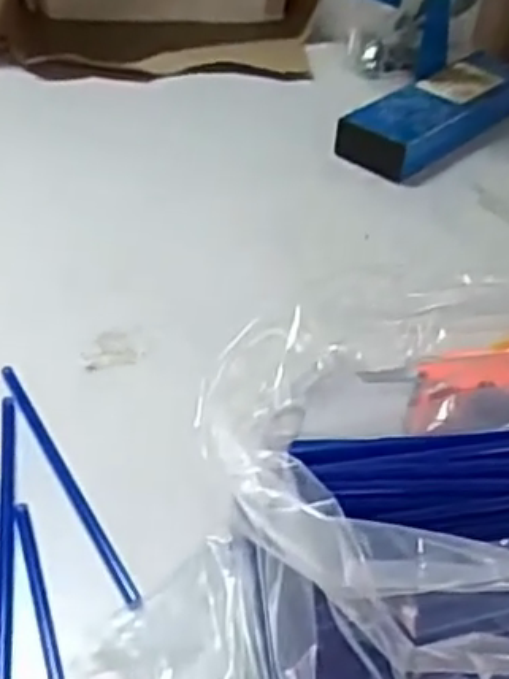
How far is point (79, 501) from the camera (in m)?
0.59
